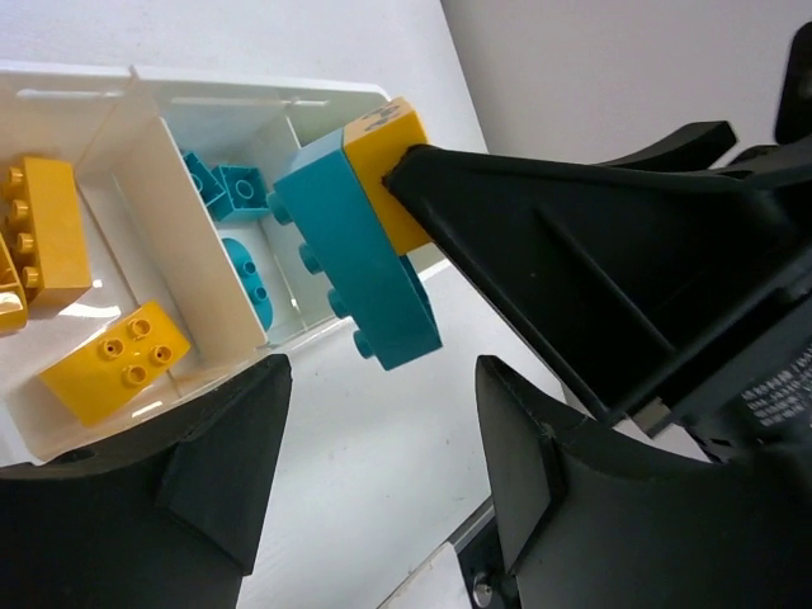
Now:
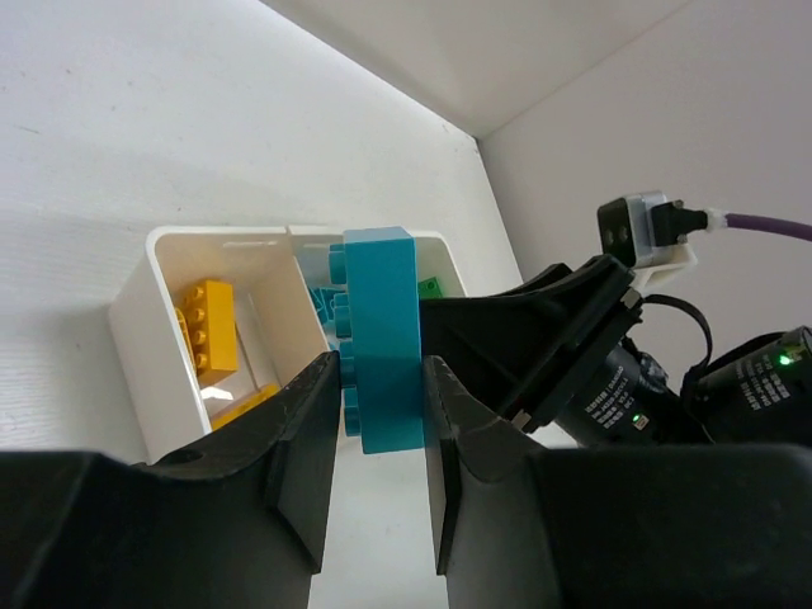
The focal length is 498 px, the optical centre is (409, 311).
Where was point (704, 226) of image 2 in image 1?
moved
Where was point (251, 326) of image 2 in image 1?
[122, 221]
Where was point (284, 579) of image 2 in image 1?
on the gripper
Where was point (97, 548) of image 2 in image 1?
on the gripper
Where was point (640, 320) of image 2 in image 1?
moved
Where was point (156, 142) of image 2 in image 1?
out of view
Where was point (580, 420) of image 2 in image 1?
moved
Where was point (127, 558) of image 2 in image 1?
on the gripper
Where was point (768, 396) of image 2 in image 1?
out of view
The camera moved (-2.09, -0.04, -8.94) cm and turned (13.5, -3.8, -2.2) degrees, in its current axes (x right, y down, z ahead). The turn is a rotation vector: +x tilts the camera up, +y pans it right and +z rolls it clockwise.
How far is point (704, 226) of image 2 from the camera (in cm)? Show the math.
In image 1: it moved, so can't triangulate
Estimated depth ~ 26.4 cm
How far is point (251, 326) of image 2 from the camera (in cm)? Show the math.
In image 1: (122, 221)
Lens distortion: small
Corrected for the turn = (122, 221) rotated by (-13.5, 3.8, 2.2) degrees = (170, 331)
Shift in x = 170 - 251 = -81 px
Pixels from centre = 170 - 409 = -239 px
Depth = (focal length * move right - pixels from centre * move ahead) / shift = (498 * (-2.09) - (-239) * (-8.94)) / (-81) = (-1040.82 - 2136.66) / (-81) = -3177.48 / (-81) = 39.2 cm
